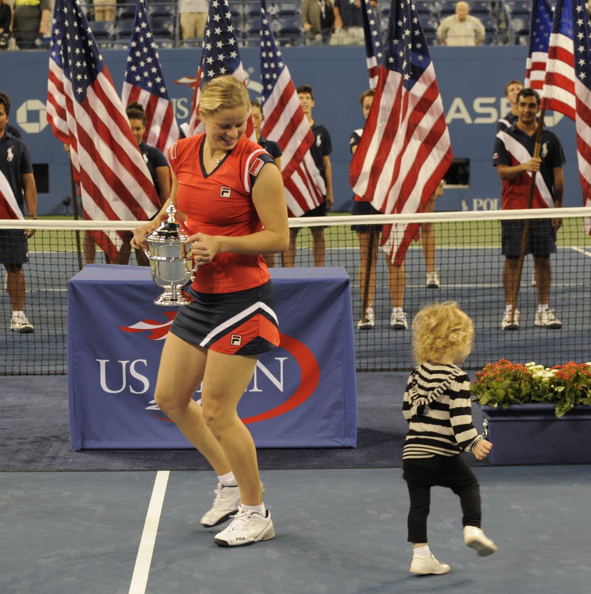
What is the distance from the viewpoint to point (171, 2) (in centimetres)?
2014

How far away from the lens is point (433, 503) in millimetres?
4988

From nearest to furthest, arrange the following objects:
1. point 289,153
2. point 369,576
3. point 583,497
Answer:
point 369,576, point 583,497, point 289,153

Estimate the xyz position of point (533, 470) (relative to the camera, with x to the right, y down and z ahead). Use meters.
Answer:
(1.37, 1.00, 5.47)

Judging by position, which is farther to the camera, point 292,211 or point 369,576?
point 292,211

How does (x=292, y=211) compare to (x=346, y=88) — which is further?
(x=346, y=88)

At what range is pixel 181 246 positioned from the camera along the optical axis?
432 centimetres

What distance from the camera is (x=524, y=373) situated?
5.58m

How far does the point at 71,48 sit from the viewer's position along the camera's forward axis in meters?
8.32

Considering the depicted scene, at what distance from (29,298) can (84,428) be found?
18.1 ft

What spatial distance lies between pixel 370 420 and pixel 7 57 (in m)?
15.0

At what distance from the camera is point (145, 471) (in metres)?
5.52

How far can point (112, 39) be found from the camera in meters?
19.4

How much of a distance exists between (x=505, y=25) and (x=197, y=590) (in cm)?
1777

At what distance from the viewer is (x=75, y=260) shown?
44.1ft

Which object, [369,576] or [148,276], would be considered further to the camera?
[148,276]

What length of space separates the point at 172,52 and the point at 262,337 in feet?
51.0

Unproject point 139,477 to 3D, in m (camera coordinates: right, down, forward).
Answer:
(-0.89, 1.03, 5.42)

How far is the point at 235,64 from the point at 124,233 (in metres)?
1.94

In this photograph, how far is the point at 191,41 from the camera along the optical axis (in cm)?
1897

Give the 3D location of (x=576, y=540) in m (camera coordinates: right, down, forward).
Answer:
(1.33, 1.16, 4.50)

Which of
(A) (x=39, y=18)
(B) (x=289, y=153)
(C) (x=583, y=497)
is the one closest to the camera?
(C) (x=583, y=497)

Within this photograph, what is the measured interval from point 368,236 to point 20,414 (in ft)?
13.2
